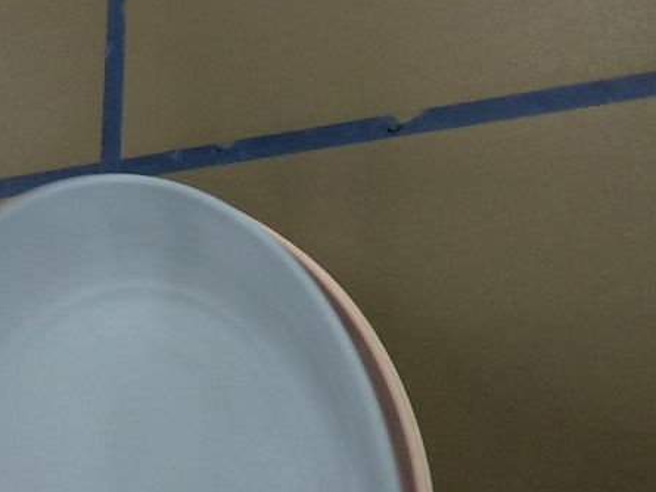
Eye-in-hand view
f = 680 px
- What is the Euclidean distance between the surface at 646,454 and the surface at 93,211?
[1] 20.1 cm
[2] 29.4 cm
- [1]
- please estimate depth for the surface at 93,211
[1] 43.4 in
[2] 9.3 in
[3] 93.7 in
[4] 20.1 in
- [2]
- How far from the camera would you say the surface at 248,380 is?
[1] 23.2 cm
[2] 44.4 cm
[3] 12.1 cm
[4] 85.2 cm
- [1]
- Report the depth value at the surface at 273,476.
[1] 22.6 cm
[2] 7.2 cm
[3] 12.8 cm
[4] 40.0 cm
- [1]
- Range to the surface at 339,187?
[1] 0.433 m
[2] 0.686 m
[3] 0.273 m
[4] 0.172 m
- [3]
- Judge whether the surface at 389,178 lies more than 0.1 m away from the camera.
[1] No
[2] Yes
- [2]
